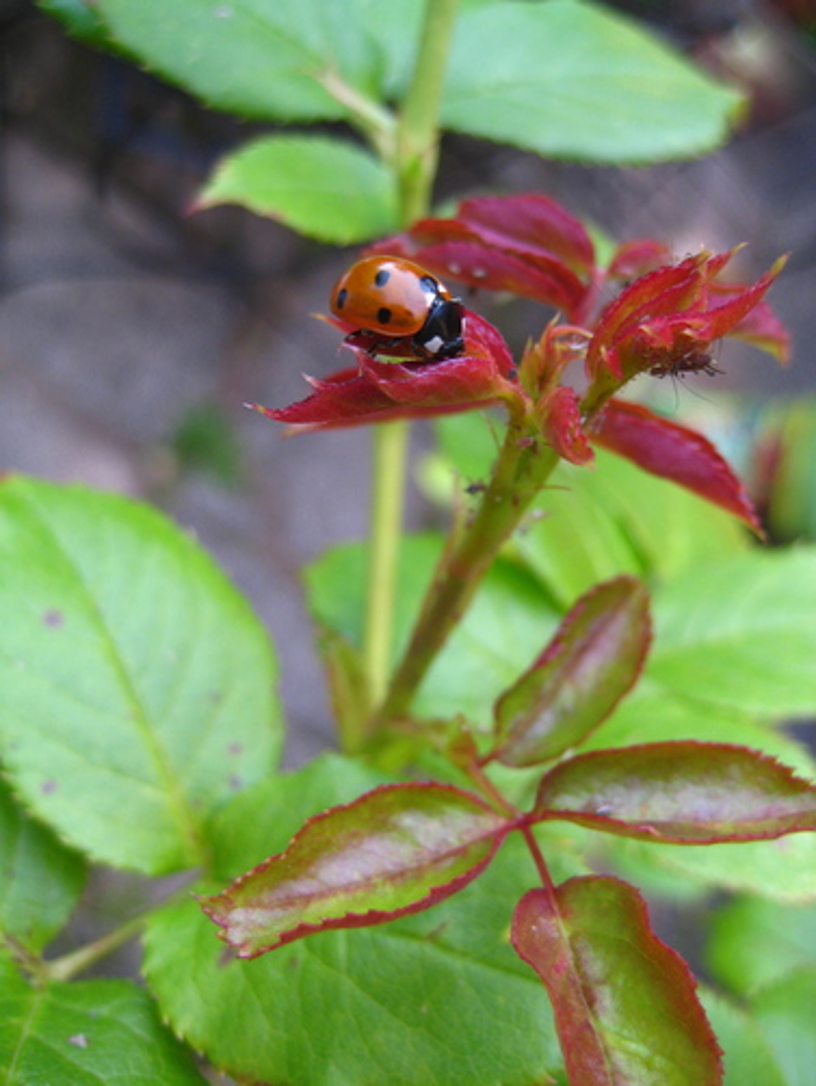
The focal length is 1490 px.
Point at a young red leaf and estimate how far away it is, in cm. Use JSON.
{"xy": [362, 866], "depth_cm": 7.9}
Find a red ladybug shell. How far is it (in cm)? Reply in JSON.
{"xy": [386, 295], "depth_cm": 8.3}
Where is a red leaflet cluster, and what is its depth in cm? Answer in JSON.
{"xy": [602, 342], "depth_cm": 7.6}
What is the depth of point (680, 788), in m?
0.08
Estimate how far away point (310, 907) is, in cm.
7.7
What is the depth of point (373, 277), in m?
0.08
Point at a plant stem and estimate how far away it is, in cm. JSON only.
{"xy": [470, 561], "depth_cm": 8.6}
